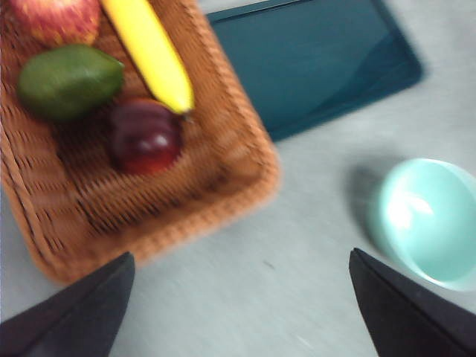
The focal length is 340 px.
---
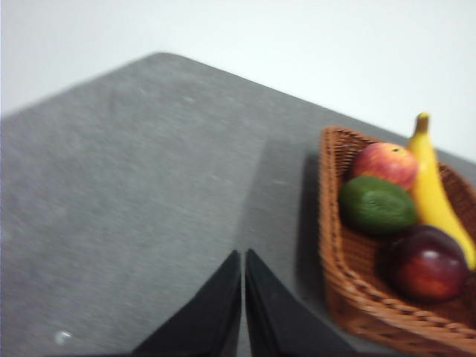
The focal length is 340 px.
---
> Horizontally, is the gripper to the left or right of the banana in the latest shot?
Left
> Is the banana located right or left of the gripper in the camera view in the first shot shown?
Left
